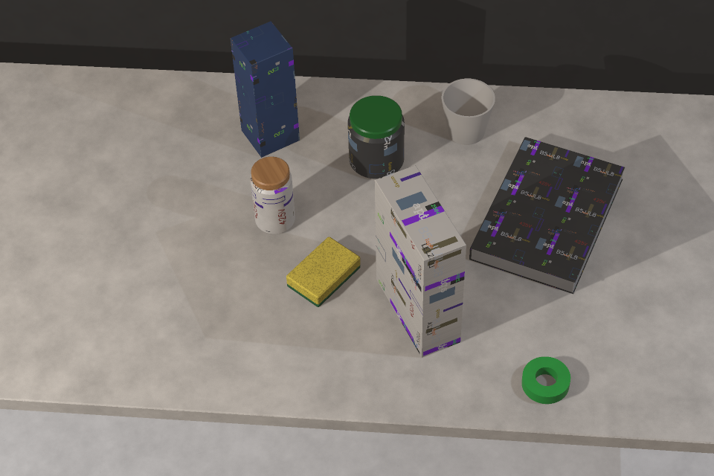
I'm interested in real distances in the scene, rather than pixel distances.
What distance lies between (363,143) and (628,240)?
0.438 meters

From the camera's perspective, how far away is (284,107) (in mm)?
2368

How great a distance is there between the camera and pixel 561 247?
2263 mm

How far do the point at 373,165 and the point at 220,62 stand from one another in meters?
0.568

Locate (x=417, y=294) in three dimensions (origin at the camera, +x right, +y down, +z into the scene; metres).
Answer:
(0.085, 0.080, 2.082)

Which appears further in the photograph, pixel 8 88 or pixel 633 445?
pixel 8 88

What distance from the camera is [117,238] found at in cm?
233.0

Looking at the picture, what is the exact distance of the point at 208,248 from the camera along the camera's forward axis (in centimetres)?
231.4

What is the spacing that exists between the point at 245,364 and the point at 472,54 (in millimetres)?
847

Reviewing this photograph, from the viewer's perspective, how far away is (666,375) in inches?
84.74

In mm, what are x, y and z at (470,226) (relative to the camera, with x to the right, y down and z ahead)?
(178, -18, 2330)

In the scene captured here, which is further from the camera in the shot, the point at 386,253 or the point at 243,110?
the point at 243,110

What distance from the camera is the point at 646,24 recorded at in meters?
2.636

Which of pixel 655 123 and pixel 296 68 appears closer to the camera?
pixel 655 123

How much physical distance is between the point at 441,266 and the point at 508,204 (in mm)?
331

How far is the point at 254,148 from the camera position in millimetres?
2438

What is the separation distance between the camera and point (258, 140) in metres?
2.400
